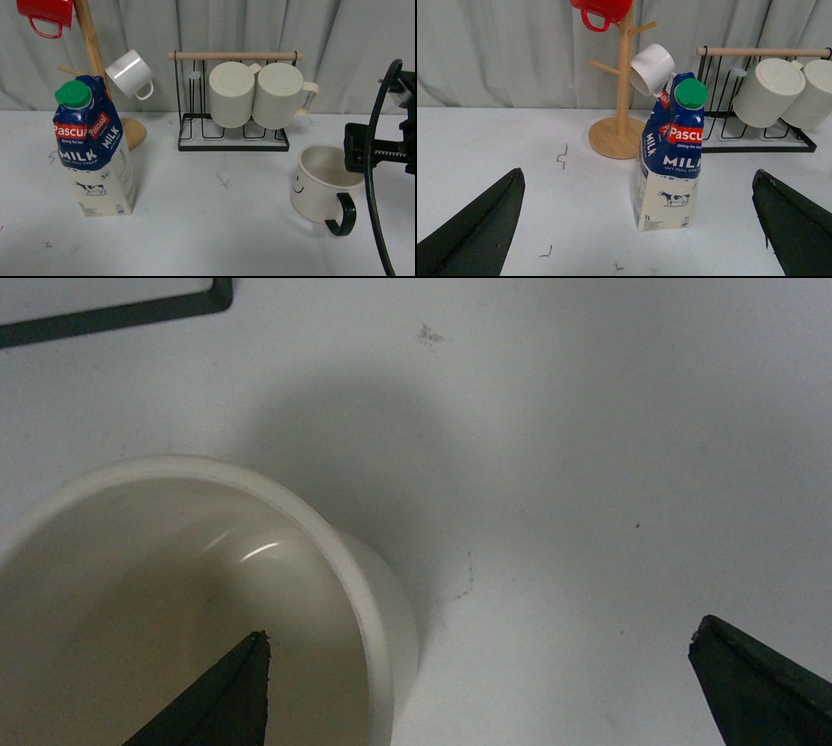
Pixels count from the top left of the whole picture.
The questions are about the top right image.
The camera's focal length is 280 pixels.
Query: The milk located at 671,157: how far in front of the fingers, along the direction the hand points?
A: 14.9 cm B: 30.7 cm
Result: A: 14.9 cm
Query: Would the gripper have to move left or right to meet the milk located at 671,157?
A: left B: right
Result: B: right
